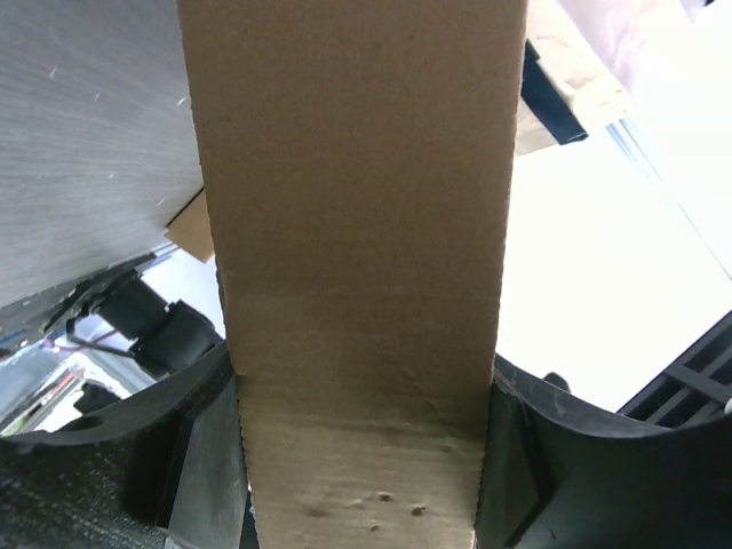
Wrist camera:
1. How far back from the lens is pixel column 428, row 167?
8.5 centimeters.
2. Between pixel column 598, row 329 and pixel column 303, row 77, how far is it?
102.1 centimeters.
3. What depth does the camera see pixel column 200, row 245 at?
55.8 centimeters.
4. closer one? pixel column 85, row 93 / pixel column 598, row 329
Pixel column 85, row 93.
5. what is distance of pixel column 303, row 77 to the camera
8.0 centimeters.
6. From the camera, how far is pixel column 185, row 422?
7.9 centimeters.
